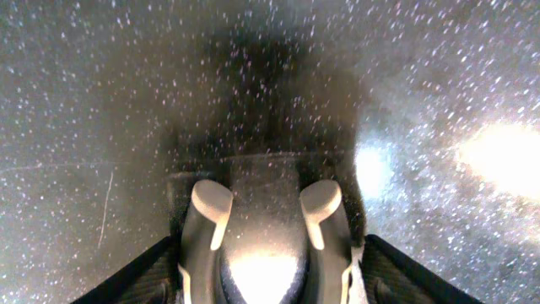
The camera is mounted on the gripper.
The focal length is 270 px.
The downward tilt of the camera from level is 71°.
